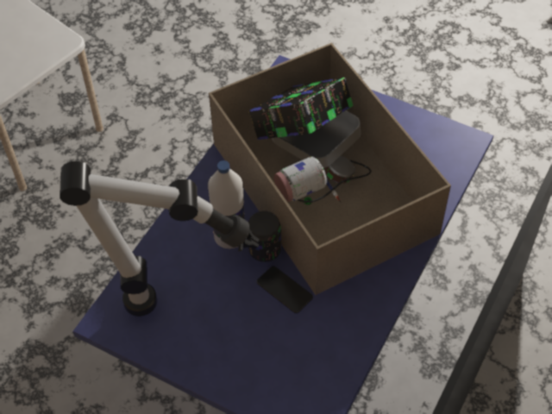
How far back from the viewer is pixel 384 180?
2788mm

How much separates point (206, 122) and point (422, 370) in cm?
129.6

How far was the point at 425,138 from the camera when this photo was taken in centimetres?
288.3

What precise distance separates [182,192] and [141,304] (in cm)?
42.4

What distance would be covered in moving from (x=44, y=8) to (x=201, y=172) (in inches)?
67.88

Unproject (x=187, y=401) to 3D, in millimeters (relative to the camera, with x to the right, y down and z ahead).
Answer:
(-280, 616, 3076)

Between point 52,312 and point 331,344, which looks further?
point 52,312

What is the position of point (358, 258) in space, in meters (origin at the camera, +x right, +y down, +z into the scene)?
(0.215, 0.134, 2.539)

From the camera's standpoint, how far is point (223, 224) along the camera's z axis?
91.03 inches

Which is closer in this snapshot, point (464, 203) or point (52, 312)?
point (52, 312)

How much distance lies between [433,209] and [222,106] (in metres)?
0.68

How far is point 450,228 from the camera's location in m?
3.46

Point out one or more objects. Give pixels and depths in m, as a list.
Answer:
- jar [300, 179]: 2.545 m

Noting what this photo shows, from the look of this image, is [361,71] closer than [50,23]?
No

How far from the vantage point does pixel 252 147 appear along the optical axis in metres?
2.87

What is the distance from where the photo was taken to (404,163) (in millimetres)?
2693

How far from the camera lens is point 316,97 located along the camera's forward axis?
263.7 cm

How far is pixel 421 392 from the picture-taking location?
3084 mm
